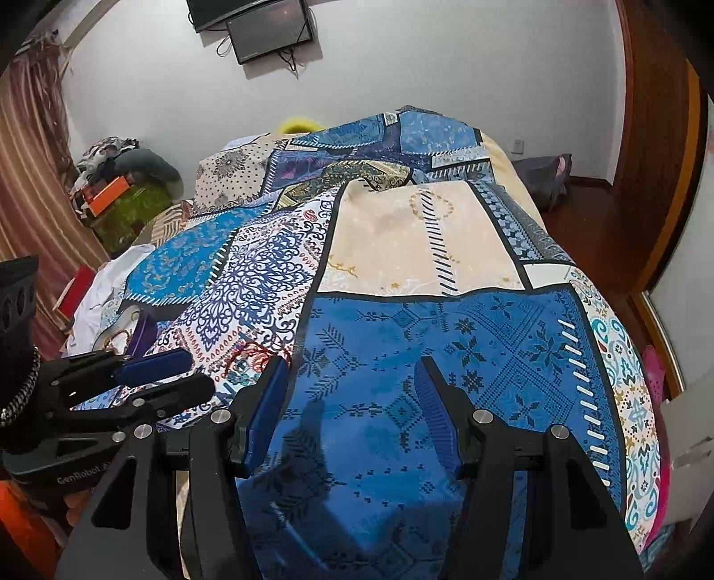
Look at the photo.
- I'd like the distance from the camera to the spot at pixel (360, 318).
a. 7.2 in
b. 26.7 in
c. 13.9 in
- a
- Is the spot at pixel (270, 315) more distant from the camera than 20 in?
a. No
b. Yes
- a
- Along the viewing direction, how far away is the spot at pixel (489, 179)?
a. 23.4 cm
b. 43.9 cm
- b
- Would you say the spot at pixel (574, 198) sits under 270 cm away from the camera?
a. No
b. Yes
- b
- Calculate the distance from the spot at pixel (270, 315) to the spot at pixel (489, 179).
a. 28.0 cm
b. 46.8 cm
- b
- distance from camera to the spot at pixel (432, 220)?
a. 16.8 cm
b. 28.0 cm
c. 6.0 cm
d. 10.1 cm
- b
